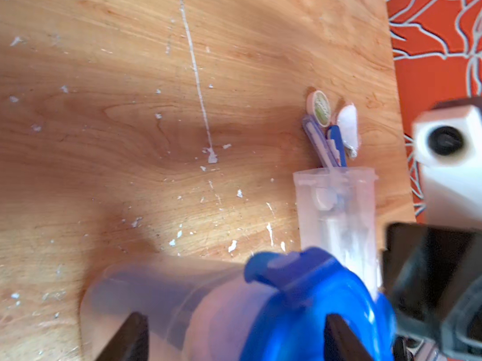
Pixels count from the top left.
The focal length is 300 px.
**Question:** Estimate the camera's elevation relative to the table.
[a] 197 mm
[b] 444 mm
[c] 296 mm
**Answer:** [a] 197 mm

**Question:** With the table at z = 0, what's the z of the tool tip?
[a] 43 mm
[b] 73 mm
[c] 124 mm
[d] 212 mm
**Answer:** [c] 124 mm

